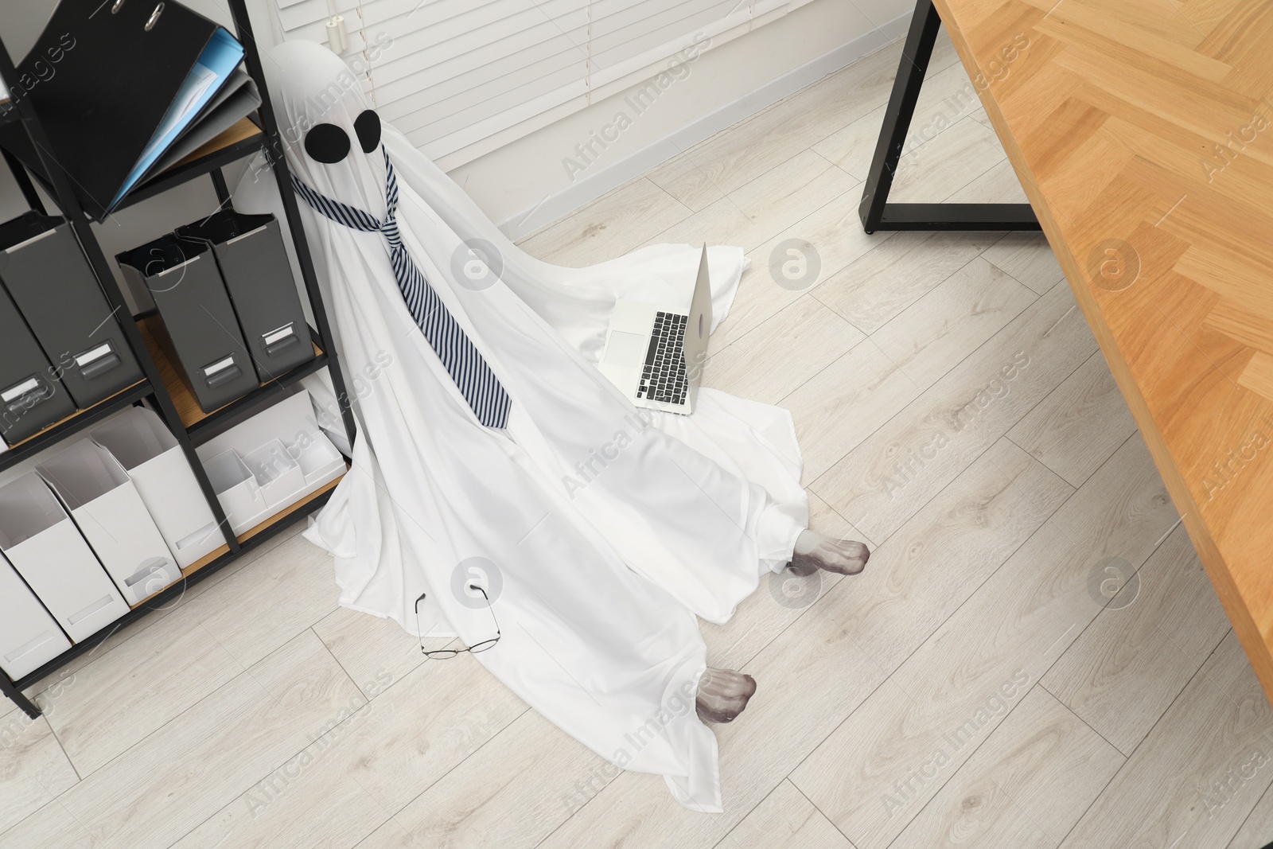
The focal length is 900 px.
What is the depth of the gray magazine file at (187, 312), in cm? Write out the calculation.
Edges: (156, 239), (230, 401)
Physical size ≈ 29.6 cm
Apparent size = sqrt((230 - 156)^2 + (401 - 239)^2) = 178 px
Depth = focal length * physical size / apparent size = 900 * 29.6 / 178 = 149.7 cm
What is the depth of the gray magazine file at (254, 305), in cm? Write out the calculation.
Edges: (219, 211), (304, 362)
Physical size ≈ 29.6 cm
Apparent size = sqrt((304 - 219)^2 + (362 - 211)^2) = 173 px
Depth = focal length * physical size / apparent size = 900 * 29.6 / 173 = 154.0 cm
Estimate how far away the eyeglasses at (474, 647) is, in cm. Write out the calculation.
Edges: (419, 637), (499, 626)
Physical size ≈ 16.4 cm
Apparent size = sqrt((499 - 419)^2 + (637 - 626)^2) = 81 px
Depth = focal length * physical size / apparent size = 900 * 16.4 / 81 = 182.2 cm
